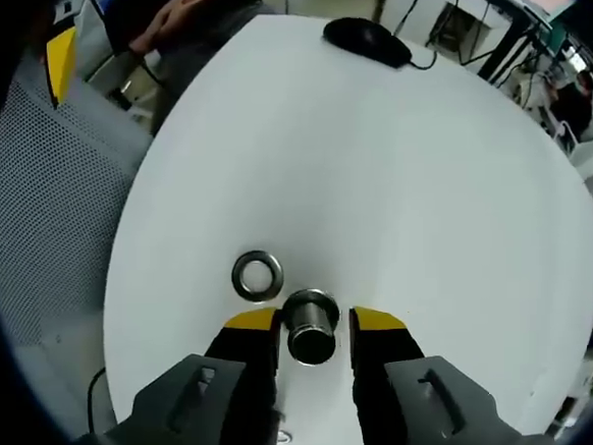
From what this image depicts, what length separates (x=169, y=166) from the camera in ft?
0.542

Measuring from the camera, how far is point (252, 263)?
0.146 metres

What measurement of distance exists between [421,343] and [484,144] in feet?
0.733

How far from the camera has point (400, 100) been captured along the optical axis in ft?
0.573

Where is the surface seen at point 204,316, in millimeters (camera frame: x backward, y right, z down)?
(-139, -68, 69)

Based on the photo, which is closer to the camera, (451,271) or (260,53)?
(451,271)

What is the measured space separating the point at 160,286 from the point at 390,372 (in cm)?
16.6

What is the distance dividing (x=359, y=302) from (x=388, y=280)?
0.088 ft

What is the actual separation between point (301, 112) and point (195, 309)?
0.182 metres

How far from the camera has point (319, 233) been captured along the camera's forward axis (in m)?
0.150

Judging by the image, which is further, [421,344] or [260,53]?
[260,53]

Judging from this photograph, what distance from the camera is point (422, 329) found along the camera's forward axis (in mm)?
133

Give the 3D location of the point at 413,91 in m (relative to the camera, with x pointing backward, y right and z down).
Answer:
(-0.178, 0.126, -0.143)

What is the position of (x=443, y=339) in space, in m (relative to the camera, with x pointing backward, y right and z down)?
(-0.129, 0.121, 0.100)

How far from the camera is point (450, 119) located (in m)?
0.171

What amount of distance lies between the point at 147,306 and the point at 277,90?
22.7 cm

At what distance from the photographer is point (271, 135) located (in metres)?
0.167

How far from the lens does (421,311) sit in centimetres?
13.6

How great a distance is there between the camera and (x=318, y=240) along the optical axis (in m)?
0.149

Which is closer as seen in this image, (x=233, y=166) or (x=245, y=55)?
(x=233, y=166)

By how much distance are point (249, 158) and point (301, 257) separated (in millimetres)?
87
